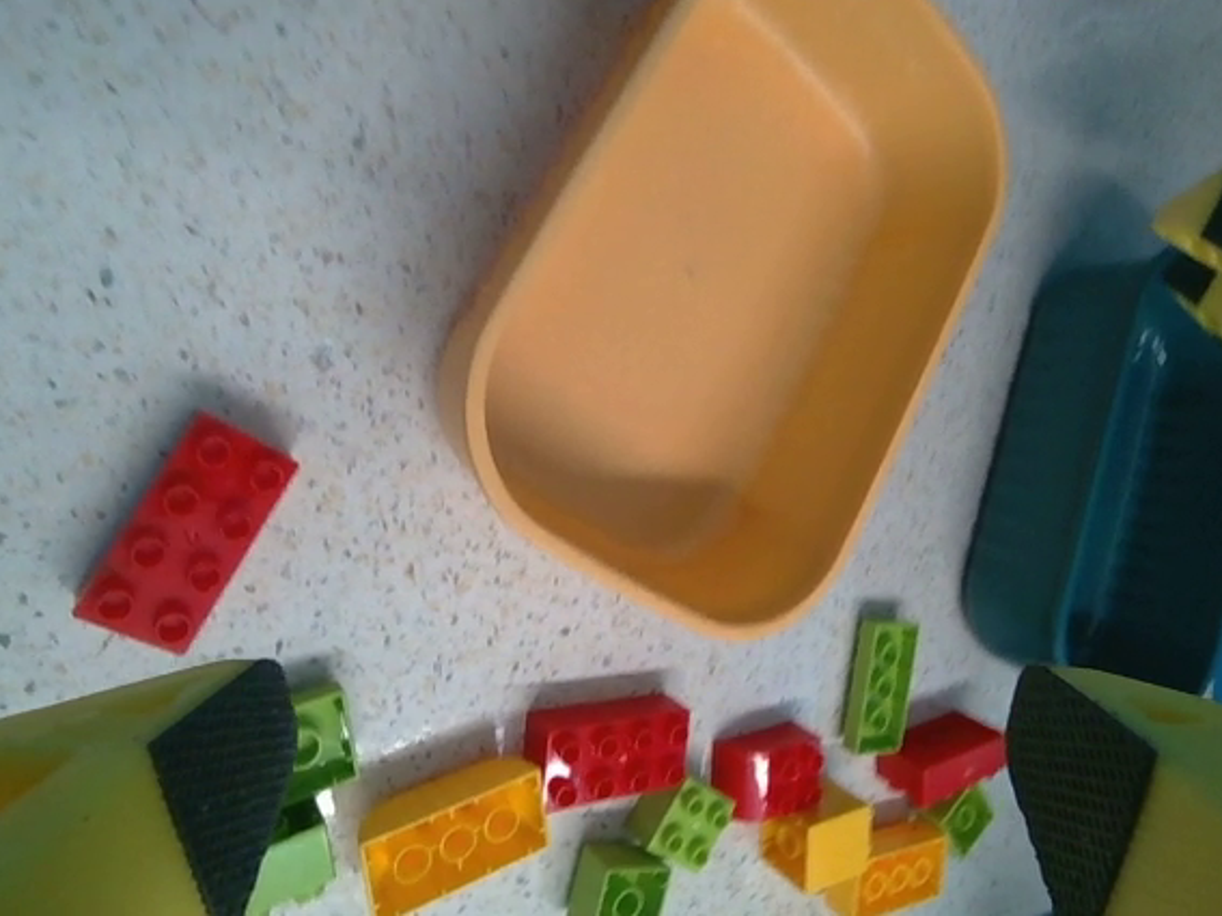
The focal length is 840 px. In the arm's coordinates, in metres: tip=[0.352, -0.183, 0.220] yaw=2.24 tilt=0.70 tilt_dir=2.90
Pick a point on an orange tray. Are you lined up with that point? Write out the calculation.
Orange tray: pixel (736, 270)
Going straight down, the gripper lands at: (302, 477)
Gap right in the picture ~ 0.175 m
Gap up in the picture ~ 0.072 m
Picture right, in the arm's axes = (cos(yaw), sin(yaw)) = (cos(2.24), sin(2.24)) = (-0.620, 0.784)
Picture up, in the arm's axes = (-sin(yaw), cos(yaw)) = (-0.784, -0.620)
Move = gap right * picture right + gap up * picture up = 0.175 * (-0.620, 0.784) + 0.072 * (-0.784, -0.620) = (-0.165, 0.093) m
New position = tip + move = (0.352, -0.183) + (-0.165, 0.093) = (0.187, -0.090) m
Distance to move = sqrt((-0.165)**2 + 0.093**2) = 0.189 m
Lined up (within 0.02 m)? 0.189 >= 0.02, so no
